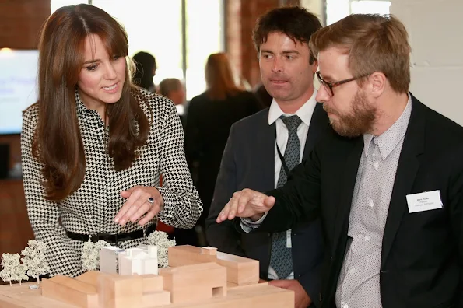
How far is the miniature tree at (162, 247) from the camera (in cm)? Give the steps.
Edges: (161, 231), (161, 267)
Physical size ≈ 11.9 cm
Size in pixels = 267 - 231 = 36 px
Focal length ≈ 710 px
Depth = focal length * physical size / size in pixels = 710 * 11.9 / 36 = 234.7 cm
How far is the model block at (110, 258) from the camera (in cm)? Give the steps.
Edges: (111, 245), (111, 273)
Physical size ≈ 7.5 cm
Size in pixels = 273 - 245 = 28 px
Depth = focal length * physical size / size in pixels = 710 * 7.5 / 28 = 190.2 cm
